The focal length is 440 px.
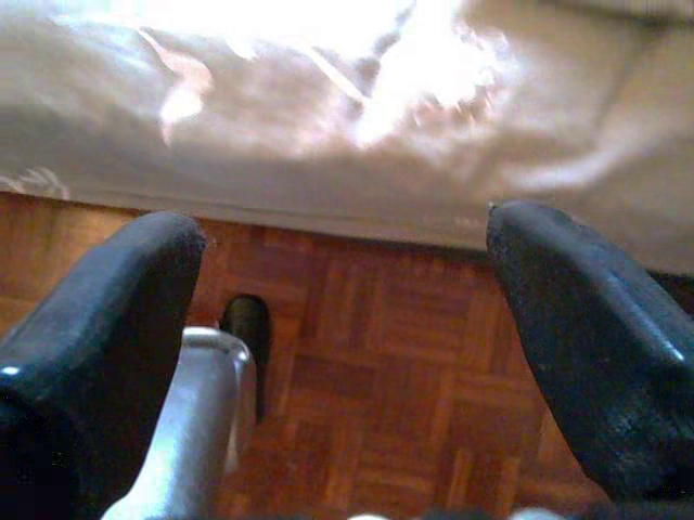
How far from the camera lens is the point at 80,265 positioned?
0.068 m

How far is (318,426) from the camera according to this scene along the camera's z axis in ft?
2.254

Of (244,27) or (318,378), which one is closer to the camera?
(244,27)

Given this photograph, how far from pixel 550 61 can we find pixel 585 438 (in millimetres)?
249

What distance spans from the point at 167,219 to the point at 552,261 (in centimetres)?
7.4

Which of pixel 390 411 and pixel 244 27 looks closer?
pixel 244 27

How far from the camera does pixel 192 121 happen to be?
289mm

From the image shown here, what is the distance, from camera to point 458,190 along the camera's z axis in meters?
0.312

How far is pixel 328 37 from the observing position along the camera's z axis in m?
0.254

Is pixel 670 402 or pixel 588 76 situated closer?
pixel 670 402

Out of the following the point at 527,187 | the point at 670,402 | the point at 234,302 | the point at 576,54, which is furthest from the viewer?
the point at 234,302

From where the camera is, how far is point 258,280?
68.0cm

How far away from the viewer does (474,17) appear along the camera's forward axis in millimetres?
248

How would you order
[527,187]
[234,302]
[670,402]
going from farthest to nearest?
[234,302] > [527,187] > [670,402]

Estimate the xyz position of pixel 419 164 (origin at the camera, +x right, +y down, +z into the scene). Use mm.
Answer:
(52, -62, 297)

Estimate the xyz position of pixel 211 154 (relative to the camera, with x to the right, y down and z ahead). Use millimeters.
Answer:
(-93, -71, 308)

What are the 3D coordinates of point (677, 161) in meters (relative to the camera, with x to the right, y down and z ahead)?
(0.223, -0.061, 0.286)

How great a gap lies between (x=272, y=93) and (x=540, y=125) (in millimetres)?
170

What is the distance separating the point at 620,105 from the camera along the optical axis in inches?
10.33

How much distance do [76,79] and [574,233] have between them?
31.4cm

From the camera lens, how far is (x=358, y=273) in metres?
0.683

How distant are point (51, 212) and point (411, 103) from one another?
62.8 cm

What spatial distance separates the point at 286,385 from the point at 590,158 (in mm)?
545
